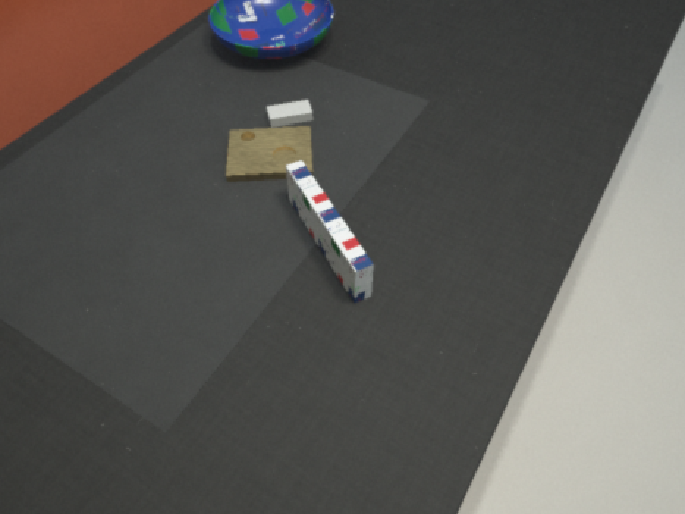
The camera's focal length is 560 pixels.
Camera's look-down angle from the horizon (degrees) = 53
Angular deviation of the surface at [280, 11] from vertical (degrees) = 60
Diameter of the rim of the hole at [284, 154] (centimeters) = 3
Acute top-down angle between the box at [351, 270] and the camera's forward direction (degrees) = 28
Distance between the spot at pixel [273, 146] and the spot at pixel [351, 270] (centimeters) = 26
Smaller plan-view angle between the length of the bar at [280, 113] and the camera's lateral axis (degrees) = 15
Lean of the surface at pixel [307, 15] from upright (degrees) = 58
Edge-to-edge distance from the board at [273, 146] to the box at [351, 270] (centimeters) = 3
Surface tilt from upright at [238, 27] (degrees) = 62
